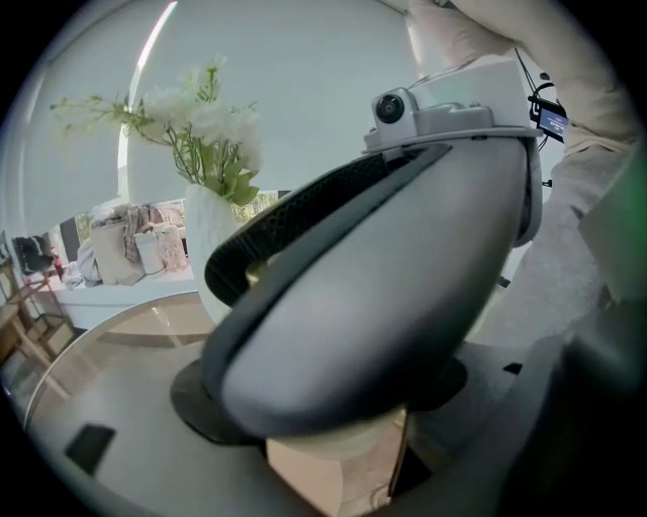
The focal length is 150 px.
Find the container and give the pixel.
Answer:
(324, 459)

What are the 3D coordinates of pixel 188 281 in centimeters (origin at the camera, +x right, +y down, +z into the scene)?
(-50.6, 8.8, 45.0)

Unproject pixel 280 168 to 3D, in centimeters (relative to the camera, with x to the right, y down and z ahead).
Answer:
(-20.1, -40.3, 61.2)

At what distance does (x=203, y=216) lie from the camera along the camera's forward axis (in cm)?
13.9

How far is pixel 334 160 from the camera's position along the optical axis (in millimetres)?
677

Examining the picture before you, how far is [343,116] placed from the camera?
0.61 meters

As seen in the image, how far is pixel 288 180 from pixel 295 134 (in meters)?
0.22

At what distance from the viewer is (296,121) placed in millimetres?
557

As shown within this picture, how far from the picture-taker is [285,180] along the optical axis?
0.64 metres

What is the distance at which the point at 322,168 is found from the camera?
673 mm

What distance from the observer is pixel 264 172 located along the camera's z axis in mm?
595

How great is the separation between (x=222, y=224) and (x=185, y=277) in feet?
1.73

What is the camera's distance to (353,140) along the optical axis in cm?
67.0
